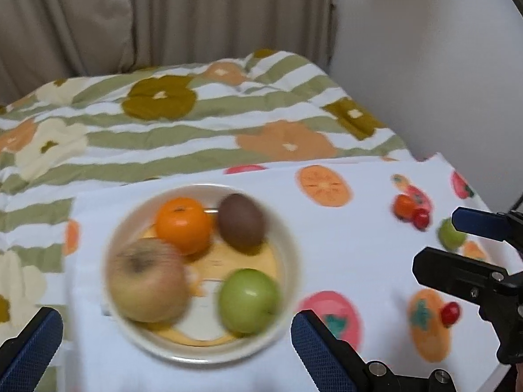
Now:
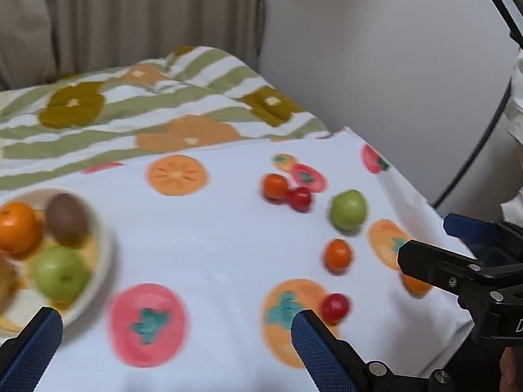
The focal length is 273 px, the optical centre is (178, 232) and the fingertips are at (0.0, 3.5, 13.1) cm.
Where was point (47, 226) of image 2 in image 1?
[218, 227]
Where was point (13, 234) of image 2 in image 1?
[188, 235]
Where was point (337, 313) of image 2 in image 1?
[454, 317]
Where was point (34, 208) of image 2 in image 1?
[206, 207]
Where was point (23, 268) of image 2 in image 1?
[193, 273]
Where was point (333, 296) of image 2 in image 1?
[451, 303]
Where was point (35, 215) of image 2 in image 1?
[206, 214]
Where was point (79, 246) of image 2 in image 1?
[257, 252]
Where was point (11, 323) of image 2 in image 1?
[185, 337]
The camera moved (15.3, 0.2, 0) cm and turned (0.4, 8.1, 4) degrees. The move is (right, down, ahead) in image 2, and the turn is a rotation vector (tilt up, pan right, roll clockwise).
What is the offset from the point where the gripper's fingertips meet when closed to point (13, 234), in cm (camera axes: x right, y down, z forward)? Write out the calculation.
In image 1: (188, 235)
Lens distortion: too large to triangulate
Depth ≈ 25.5 cm
Right of the camera ≈ -17.8 cm
Down from the camera ≈ 0.3 cm
Offset = (right, down, depth) − fingertips = (-17.8, 0.3, 25.5) − (0.0, 3.5, 13.1) = (-17.8, -3.2, 12.4) cm
If I closed now, would that point be between the fingertips? no
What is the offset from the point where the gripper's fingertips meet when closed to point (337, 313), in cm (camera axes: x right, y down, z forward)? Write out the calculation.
In image 1: (454, 317)
Lens distortion: too large to triangulate
Depth ≈ 22.6 cm
Right of the camera ≈ 15.7 cm
Down from the camera ≈ 8.0 cm
Offset = (right, down, depth) − fingertips = (15.7, 8.0, 22.6) − (0.0, 3.5, 13.1) = (15.7, 4.5, 9.5) cm
If I closed now, would that point be between the fingertips? no
